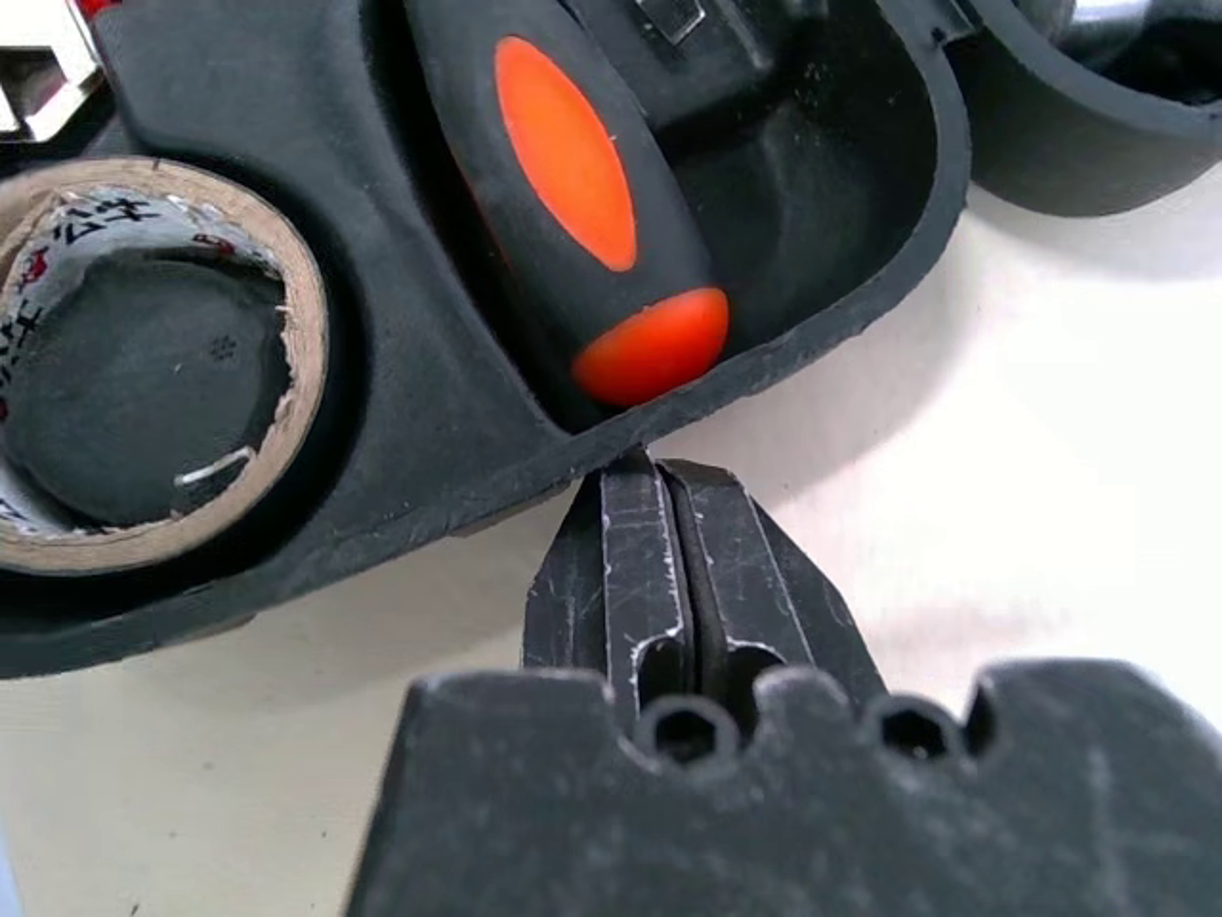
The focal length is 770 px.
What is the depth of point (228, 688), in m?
0.111
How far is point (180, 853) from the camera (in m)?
0.109
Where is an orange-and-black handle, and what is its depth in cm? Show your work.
Pixel: (579, 199)
Opposite edges: (483, 219), (656, 147)
Apparent span = sqrt((656 - 483)**2 + (219 - 147)**2) = 187 px
Real span ~ 2.6 cm
Depth = focal length * real span / apparent span = 770 * 2.6 / 187 = 10.7 cm
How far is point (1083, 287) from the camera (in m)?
0.131
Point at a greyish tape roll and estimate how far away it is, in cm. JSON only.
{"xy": [65, 214], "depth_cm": 10.4}
